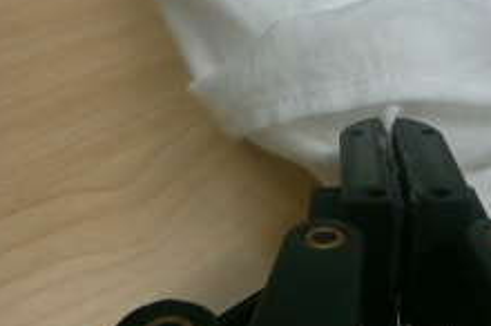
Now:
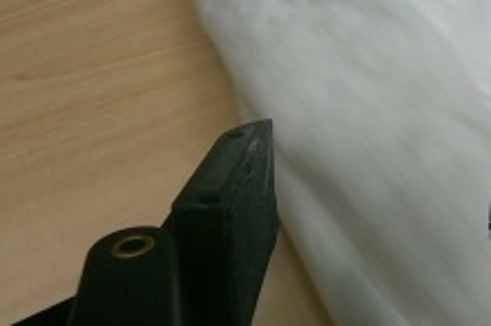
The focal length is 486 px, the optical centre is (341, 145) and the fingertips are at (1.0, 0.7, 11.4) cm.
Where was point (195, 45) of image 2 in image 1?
[139, 4]
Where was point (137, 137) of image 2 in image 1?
[93, 81]
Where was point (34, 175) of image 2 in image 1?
[1, 117]
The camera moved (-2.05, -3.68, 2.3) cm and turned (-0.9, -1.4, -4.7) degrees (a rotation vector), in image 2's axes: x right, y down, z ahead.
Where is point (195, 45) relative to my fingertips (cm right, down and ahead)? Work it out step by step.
In image 1: (139, 4)
Lens distortion: small
With the camera's turn undone = (139, 4) rotated by (0.9, 1.4, 4.7) degrees = (164, -18)
Shift in y = -18 - 45 = -63 px
Pixels from centre = -18 - 145 = -163 px
Depth = (focal length * move down - pixels from centre * move ahead) / shift = (486 * (-3.68) - (-163) * 2.3) / (-63) = (-1788.48 - (-374.9)) / (-63) = -1413.58 / (-63) = 22.4 cm
Right of the camera = (x - centre x) * depth / focal length = (195 - 341) * 22.4 / 486 = -6.7 cm
Down from the camera = (y - centre y) * depth / focal length = (45 - 145) * 22.4 / 486 = -4.6 cm
Offset = (right, down, depth) - fingertips = (-6.7, -4.6, 22.4) - (1.0, 0.7, 11.4) = (-7.7, -5.3, 11.0) cm
Between the fingers? no
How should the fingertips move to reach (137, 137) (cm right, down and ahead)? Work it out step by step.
In image 1: (93, 81)
Lens distortion: small
With the camera's turn undone = (93, 81) rotated by (0.9, 1.4, 4.7) degrees = (113, 55)
Shift in y = 55 - 137 = -82 px
Pixels from centre = 55 - 145 = -90 px
Depth = (focal length * move down - pixels from centre * move ahead) / shift = (486 * (-3.68) - (-90) * 2.3) / (-82) = (-1788.48 - (-207)) / (-82) = -1581.48 / (-82) = 19.3 cm
Right of the camera = (x - centre x) * depth / focal length = (137 - 341) * 19.3 / 486 = -8.1 cm
Down from the camera = (y - centre y) * depth / focal length = (137 - 145) * 19.3 / 486 = -0.3 cm
Offset = (right, down, depth) - fingertips = (-8.1, -0.3, 19.3) - (1.0, 0.7, 11.4) = (-9.1, -1.0, 7.9) cm
Between the fingers? no
